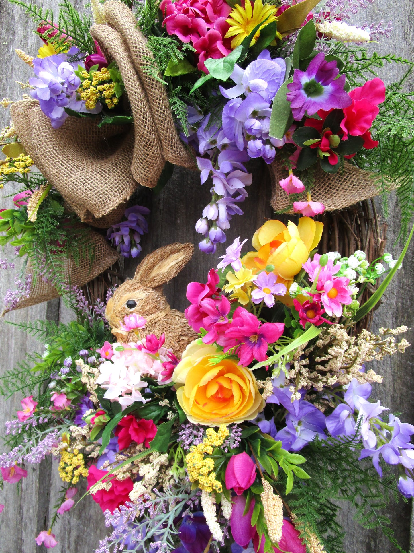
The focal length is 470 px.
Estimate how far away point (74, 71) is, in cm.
57.3
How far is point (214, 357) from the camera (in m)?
0.503
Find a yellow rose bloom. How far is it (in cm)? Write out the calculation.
Position in the image: (215, 387)
Edge pixels: (179, 363), (256, 416)
Size in the image = √((256 - 179)² + (416 - 363)²) = 93 px
True size ≈ 9.8 cm
Distance = focal length · true size / size in the image = 470 · 9.8 / 93 = 49.5 cm
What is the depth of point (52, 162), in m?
0.585
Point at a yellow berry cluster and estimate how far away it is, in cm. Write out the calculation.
Position in the image: (206, 463)
Edge pixels: (200, 488), (212, 428)
Size in the image = √((212 - 200)² + (488 - 428)²) = 61 px
True size ≈ 5.8 cm
Distance = focal length · true size / size in the image = 470 · 5.8 / 61 = 44.7 cm
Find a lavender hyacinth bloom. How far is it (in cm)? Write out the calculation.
Position in the image: (58, 87)
Edge pixels: (51, 56), (62, 124)
Size in the image = √((62 - 51)² + (124 - 56)²) = 69 px
True size ≈ 8.2 cm
Distance = focal length · true size / size in the image = 470 · 8.2 / 69 = 55.9 cm
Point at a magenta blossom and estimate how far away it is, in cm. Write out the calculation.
Position in the image: (317, 88)
Edge pixels: (290, 107), (338, 72)
Size in the image = √((338 - 290)² + (107 - 72)²) = 59 px
True size ≈ 6.0 cm
Distance = focal length · true size / size in the image = 470 · 6.0 / 59 = 47.8 cm
